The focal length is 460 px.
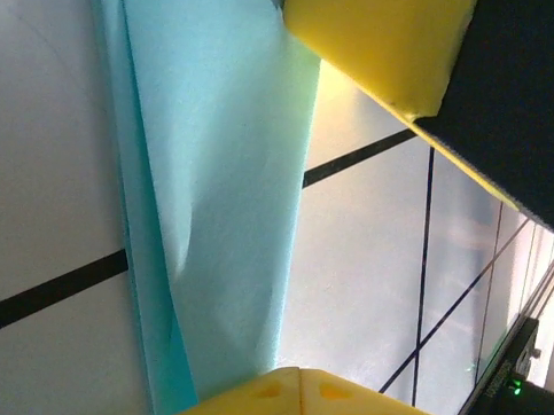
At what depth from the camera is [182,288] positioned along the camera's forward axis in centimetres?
7.9

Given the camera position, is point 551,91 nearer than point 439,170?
Yes

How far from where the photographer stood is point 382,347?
168 mm

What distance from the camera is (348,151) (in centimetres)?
12.3

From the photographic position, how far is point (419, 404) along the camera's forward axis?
0.712 feet

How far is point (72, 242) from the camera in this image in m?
0.070

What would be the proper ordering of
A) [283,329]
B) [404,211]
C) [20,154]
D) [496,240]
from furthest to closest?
[496,240] > [404,211] > [283,329] > [20,154]

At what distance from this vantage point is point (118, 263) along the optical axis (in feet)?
0.252

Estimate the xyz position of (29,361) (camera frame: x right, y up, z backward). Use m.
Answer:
(-0.038, -0.023, -0.068)

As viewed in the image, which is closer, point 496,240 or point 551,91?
point 551,91

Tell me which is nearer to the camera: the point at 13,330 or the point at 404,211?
the point at 13,330

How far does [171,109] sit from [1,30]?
0.025 meters

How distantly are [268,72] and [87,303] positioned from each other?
0.175 feet

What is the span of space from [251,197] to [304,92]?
0.028 m

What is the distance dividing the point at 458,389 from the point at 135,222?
258mm

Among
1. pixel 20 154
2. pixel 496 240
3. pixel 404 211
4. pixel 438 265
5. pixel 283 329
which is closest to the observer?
pixel 20 154

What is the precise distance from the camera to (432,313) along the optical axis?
203 mm

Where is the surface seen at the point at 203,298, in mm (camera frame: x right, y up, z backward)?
(-13, -16, -80)

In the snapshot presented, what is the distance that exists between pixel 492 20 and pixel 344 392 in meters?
0.064

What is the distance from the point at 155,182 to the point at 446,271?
0.543 feet

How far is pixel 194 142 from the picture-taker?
3.07 inches

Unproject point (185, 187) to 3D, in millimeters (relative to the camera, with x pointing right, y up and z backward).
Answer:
(-16, 3, -78)

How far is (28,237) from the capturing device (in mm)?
65
